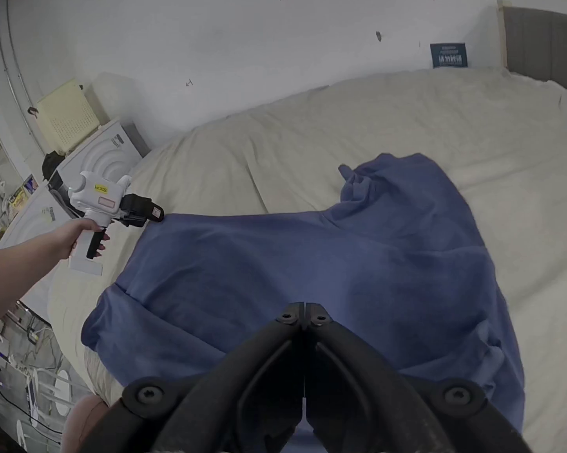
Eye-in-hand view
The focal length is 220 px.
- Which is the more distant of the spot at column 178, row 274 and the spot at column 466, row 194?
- The spot at column 178, row 274, by depth.
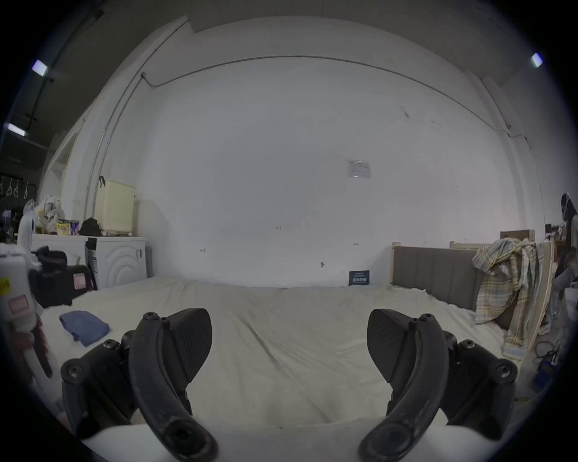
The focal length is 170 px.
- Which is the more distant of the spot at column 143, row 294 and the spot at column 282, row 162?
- The spot at column 282, row 162, by depth.
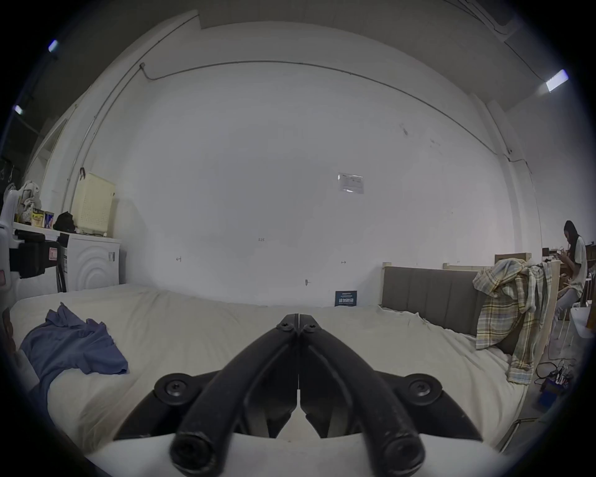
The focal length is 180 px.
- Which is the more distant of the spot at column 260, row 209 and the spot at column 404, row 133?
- The spot at column 404, row 133, by depth.
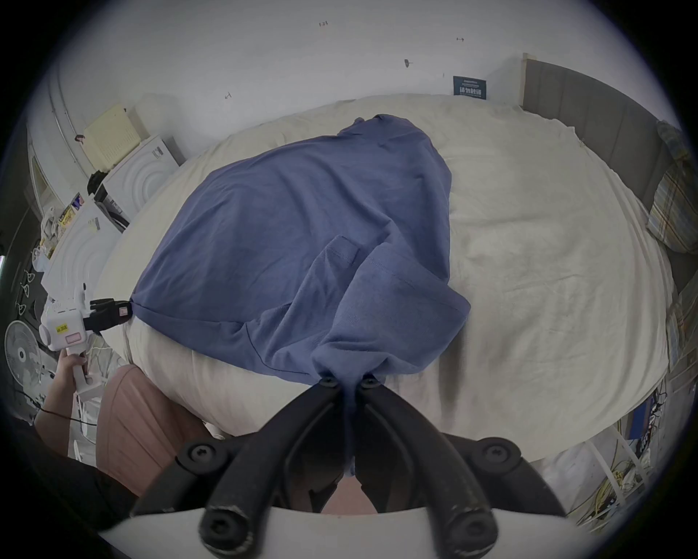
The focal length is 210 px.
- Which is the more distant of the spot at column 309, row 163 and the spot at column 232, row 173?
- The spot at column 232, row 173, by depth.
